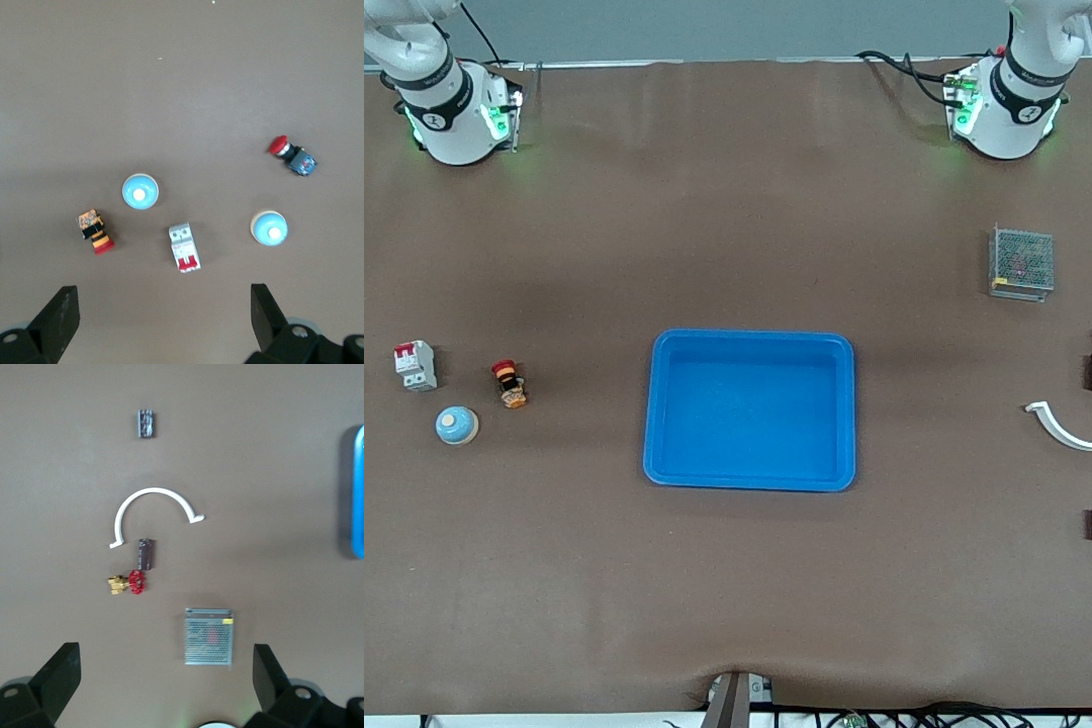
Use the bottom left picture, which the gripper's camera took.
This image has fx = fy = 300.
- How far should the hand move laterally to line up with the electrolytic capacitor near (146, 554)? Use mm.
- 70 mm left
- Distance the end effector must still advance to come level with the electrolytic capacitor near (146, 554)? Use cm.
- 43.7 cm
